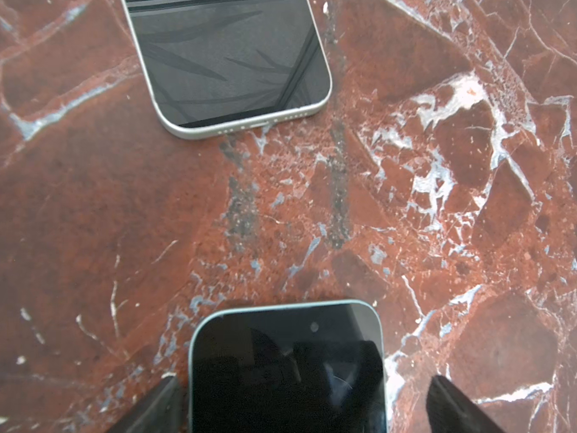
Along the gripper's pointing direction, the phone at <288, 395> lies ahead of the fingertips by 0.006 m.
